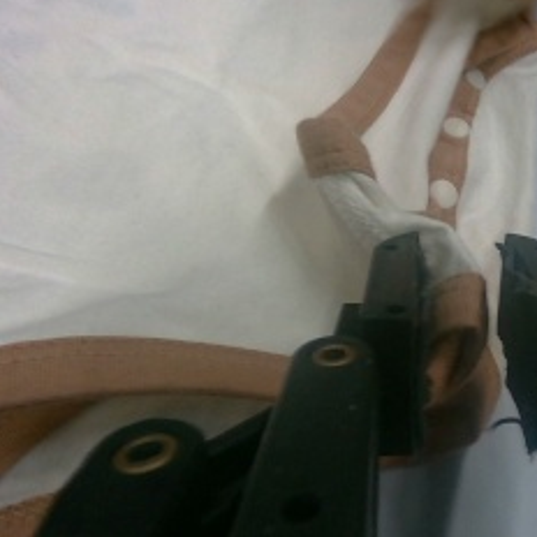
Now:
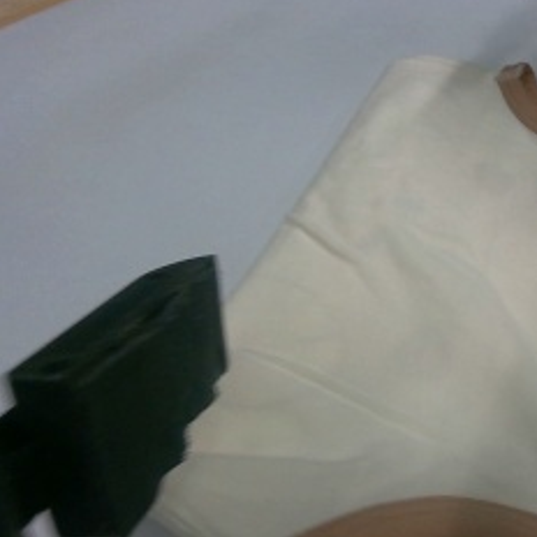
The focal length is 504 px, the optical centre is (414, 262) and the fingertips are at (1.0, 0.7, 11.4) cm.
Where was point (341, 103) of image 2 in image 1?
out of view
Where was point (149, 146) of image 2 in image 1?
out of view
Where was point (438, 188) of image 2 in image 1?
out of view
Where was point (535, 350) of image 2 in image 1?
[278, 172]
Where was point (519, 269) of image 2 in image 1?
[269, 80]
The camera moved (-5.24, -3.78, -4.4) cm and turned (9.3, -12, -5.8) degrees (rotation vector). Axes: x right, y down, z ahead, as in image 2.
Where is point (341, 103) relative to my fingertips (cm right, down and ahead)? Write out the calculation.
Match in image 1: out of view, so can't triangulate
Depth ≈ 30.0 cm
Right of the camera = (x − centre x) × depth / focal length = (341 − 414) × 30.0 / 504 = -4.3 cm
Down from the camera = (y − centre y) × depth / focal length = (103 − 262) × 30.0 / 504 = -9.5 cm
Offset = (right, down, depth) − fingertips = (-4.3, -9.5, 30.0) − (1.0, 0.7, 11.4) = (-5.3, -10.2, 18.6) cm
Between the fingers? no
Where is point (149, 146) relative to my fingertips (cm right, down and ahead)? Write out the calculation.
Match in image 1: out of view, so can't triangulate
Depth ≈ 26.7 cm
Right of the camera ≈ -14.2 cm
Down from the camera ≈ -6.2 cm
Offset = (right, down, depth) − fingertips = (-14.2, -6.2, 26.7) − (1.0, 0.7, 11.4) = (-15.2, -6.9, 15.3) cm
Between the fingers? no
